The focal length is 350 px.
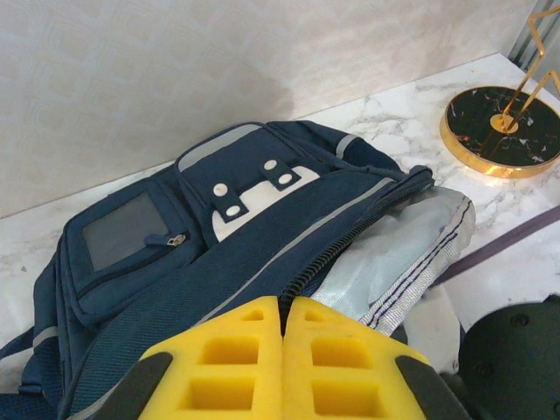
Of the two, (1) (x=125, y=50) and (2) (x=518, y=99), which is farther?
(2) (x=518, y=99)

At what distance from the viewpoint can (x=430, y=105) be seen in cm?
52.1

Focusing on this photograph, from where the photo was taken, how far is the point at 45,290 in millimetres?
356

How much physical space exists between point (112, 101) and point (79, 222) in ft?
0.461

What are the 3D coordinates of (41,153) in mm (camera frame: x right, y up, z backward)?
(-284, 67, -409)

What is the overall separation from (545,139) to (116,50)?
52.4cm

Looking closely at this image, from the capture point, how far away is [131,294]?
1.088 ft

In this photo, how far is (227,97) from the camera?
1.461 ft

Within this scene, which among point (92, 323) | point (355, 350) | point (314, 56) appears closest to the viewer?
point (355, 350)

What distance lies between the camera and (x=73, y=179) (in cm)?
45.9

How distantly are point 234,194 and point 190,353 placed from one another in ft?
1.008

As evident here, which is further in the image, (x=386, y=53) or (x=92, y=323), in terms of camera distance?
(x=386, y=53)

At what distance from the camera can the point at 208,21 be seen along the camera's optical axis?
355mm

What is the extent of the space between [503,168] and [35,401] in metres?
0.563

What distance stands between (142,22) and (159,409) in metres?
0.369

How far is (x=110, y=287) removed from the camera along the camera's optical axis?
0.336 m

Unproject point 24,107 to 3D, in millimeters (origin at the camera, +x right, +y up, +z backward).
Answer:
(-265, 106, -356)

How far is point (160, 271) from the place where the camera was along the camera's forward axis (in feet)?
1.123

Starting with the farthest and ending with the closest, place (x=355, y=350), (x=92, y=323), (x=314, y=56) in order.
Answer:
(x=314, y=56)
(x=92, y=323)
(x=355, y=350)

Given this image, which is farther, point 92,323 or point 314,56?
point 314,56

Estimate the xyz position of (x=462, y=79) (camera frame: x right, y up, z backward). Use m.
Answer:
(0.291, 0.208, -0.547)

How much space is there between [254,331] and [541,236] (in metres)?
0.451

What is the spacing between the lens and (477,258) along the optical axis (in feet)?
1.286
